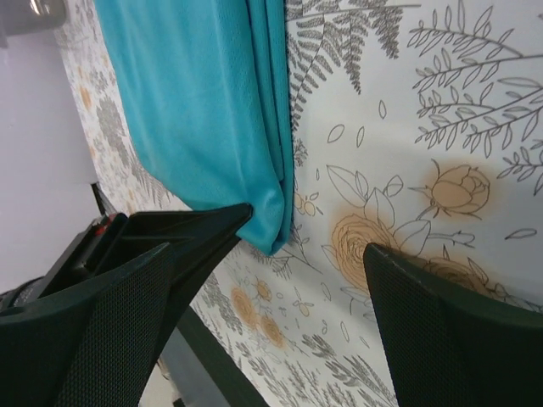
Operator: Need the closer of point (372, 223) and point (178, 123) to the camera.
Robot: point (372, 223)
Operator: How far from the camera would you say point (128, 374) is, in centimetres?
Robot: approx. 10.2 centimeters
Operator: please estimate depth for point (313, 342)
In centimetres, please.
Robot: approx. 21.9 centimeters
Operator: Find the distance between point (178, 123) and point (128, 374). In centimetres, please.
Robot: approx. 17.3 centimeters
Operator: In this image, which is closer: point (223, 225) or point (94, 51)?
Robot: point (223, 225)
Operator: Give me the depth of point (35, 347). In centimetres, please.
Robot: approx. 6.2 centimeters
